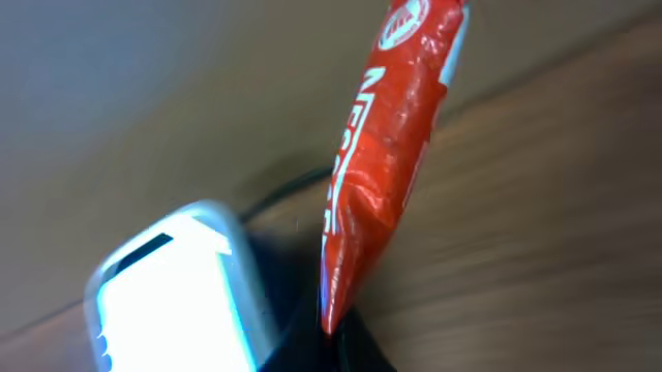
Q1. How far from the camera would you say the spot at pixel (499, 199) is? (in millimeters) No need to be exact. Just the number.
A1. 177

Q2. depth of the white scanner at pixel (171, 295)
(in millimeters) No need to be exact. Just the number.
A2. 152

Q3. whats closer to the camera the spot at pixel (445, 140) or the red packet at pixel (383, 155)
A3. red packet at pixel (383, 155)

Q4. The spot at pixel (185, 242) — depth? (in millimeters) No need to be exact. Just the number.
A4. 155

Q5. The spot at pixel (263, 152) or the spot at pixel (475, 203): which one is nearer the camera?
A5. spot at pixel (475, 203)

